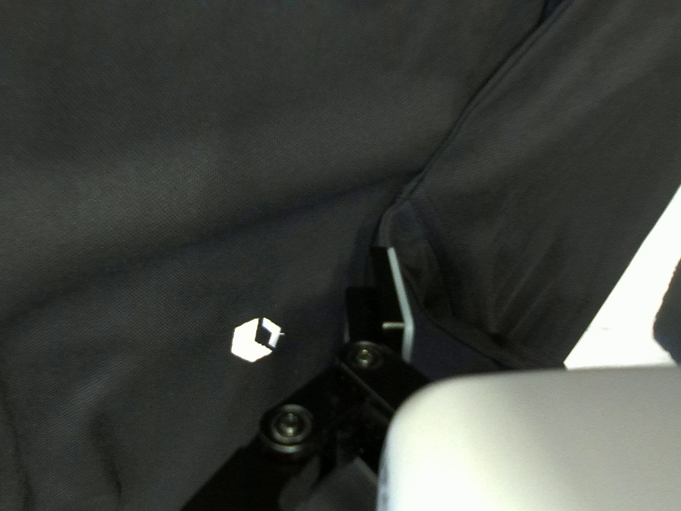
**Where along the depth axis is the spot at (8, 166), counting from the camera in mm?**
131

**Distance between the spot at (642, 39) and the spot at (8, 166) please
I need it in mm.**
213

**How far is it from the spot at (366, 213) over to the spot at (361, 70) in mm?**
52

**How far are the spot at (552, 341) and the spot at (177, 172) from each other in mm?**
206

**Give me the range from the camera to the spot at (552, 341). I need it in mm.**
261

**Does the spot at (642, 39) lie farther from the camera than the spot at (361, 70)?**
Yes

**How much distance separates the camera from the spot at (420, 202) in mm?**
187

